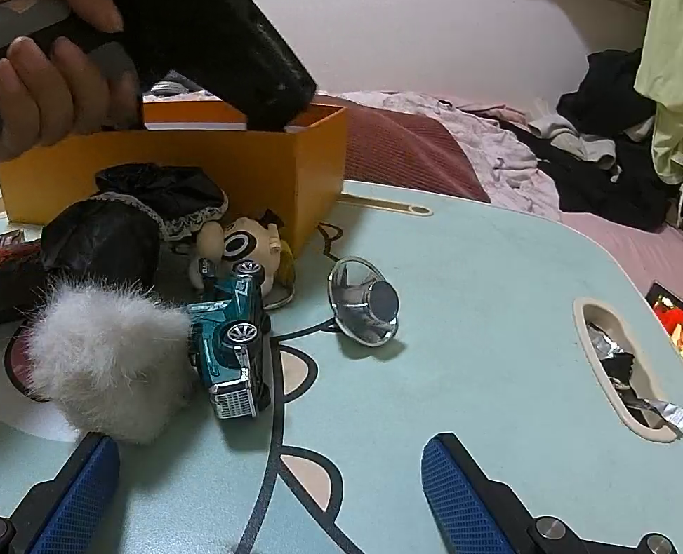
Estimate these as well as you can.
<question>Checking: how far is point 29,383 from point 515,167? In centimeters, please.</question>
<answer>Around 96.9 centimeters.</answer>
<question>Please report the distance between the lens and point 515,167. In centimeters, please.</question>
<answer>Around 89.8 centimeters.</answer>
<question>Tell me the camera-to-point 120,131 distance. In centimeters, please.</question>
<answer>Around 19.5 centimeters.</answer>
